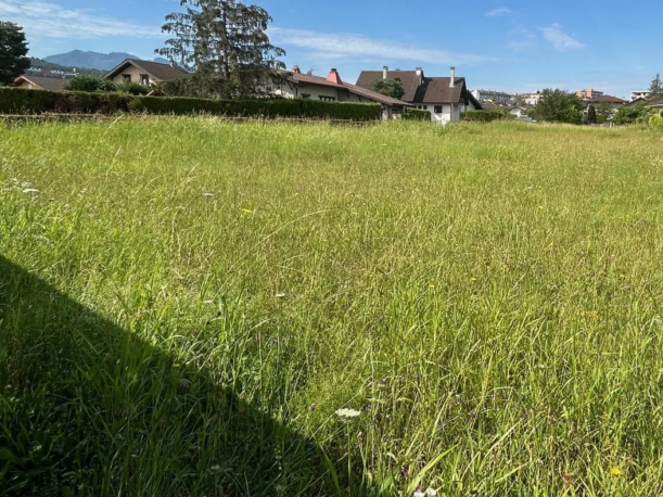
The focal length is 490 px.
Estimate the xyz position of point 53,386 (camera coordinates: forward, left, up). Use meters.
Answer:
(2.04, 0.96, -0.48)

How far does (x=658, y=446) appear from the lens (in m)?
1.58

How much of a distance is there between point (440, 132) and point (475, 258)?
43.8 ft

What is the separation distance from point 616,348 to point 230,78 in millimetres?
29157

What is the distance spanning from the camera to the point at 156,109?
70.1 feet

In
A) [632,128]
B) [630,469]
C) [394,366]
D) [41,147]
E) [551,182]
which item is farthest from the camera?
[632,128]

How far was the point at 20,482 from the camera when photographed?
1.70 meters

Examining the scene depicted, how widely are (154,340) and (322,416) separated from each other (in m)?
0.85

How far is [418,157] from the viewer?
31.0 feet

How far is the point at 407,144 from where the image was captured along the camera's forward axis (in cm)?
1151

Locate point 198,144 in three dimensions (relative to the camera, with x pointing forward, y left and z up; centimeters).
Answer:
(984, 242, 205)

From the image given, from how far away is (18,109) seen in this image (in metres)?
18.8

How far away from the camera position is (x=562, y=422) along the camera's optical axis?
1.72 metres

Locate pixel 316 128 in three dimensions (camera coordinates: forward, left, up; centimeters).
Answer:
(1461, 31, 364)

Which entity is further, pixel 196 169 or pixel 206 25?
pixel 206 25

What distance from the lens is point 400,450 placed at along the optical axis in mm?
1690

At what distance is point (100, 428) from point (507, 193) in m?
4.96

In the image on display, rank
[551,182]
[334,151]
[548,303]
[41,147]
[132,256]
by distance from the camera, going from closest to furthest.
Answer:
[548,303]
[132,256]
[551,182]
[41,147]
[334,151]

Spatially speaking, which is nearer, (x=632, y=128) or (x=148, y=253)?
(x=148, y=253)

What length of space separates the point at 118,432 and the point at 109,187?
4254 millimetres

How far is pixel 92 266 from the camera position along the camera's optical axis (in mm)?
3211

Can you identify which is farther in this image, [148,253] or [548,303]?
[148,253]

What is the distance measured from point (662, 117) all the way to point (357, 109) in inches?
843
